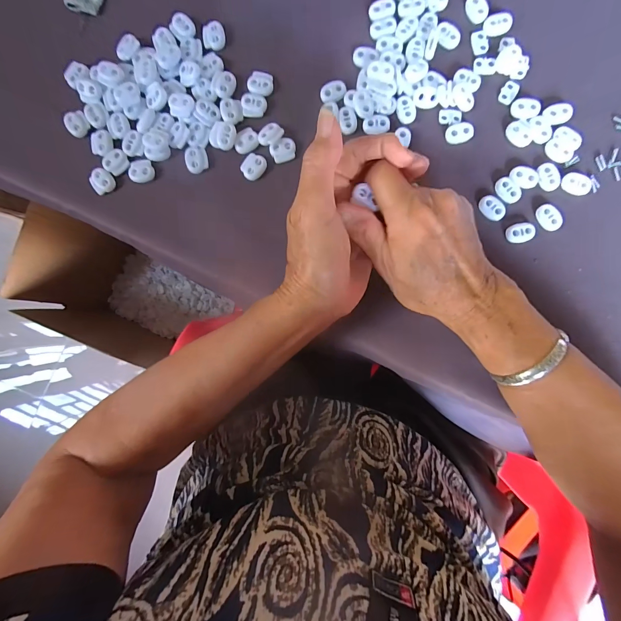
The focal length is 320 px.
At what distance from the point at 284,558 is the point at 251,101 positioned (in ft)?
1.105

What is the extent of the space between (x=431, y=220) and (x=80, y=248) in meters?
0.711

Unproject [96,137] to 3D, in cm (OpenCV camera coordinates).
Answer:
(-19.1, -15.4, 28.3)

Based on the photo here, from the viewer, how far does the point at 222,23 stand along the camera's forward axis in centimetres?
28.1

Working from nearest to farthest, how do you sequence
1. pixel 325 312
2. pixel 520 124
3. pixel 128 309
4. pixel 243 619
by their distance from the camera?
pixel 243 619, pixel 325 312, pixel 520 124, pixel 128 309

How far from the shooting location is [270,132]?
0.272 metres

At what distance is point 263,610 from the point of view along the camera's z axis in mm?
151

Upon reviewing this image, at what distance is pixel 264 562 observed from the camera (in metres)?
0.174

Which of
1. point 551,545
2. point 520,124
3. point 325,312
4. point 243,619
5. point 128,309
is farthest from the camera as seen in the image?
point 128,309

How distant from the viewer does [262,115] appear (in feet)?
0.910

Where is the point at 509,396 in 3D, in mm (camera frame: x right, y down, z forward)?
(150, 65, 240)

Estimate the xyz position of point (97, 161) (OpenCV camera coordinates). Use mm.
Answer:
(-190, -133, 282)

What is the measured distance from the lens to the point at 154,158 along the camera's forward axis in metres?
0.282

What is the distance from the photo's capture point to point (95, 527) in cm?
19.4

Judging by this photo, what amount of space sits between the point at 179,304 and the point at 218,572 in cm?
62.9

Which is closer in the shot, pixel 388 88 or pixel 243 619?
pixel 243 619

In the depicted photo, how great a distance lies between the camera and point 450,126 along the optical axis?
0.882 ft

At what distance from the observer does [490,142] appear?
0.269m

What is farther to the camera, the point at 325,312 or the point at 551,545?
the point at 551,545

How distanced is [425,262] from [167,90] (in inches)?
10.44

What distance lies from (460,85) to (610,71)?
13.4 cm

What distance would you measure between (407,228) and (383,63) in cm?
16.8
